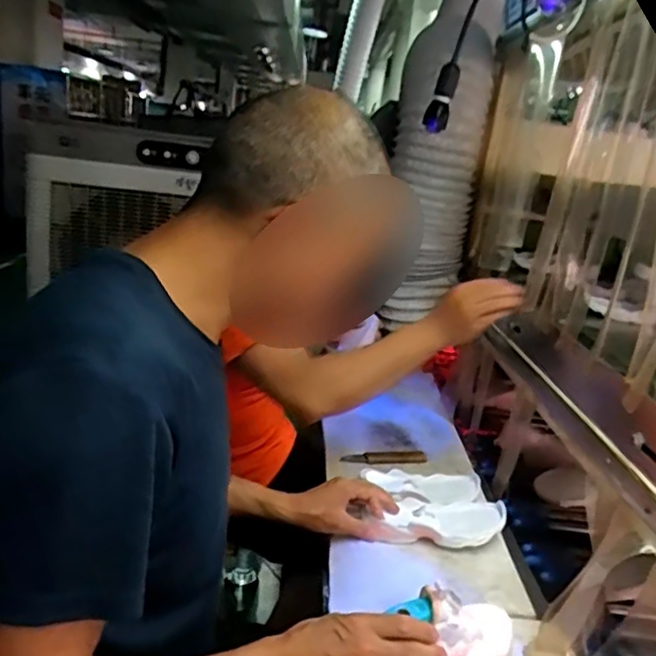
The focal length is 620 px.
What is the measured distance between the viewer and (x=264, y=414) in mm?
1245

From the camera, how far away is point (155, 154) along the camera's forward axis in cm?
185.1

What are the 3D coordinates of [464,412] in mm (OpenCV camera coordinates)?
(306, 190, 1387)

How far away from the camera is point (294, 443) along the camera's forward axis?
1.297 m

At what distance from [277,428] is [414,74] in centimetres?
89.5

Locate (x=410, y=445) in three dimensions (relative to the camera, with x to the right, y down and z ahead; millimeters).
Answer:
(163, 232, 1226)

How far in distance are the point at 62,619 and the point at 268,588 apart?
156.6cm

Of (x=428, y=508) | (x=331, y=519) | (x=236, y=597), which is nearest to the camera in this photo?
(x=331, y=519)

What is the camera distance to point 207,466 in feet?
1.871

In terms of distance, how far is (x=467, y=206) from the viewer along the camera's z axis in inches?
58.34

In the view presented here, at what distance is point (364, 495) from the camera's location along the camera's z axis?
0.904 m

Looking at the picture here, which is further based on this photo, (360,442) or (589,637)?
(360,442)

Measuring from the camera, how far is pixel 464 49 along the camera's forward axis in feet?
4.377

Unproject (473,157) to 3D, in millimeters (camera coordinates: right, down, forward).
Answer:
(338, -398, 1446)

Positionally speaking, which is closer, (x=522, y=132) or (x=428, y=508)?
(x=428, y=508)

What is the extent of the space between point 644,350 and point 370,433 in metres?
0.636

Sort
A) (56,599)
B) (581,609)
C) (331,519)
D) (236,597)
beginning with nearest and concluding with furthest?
(56,599) → (581,609) → (331,519) → (236,597)

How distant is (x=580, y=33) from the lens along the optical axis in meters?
1.018

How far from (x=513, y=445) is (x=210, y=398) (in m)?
0.700

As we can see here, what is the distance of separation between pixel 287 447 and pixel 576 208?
716 millimetres

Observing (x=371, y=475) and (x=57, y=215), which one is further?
(x=57, y=215)

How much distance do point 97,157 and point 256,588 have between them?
137.9cm

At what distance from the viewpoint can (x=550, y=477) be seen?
46.81 inches
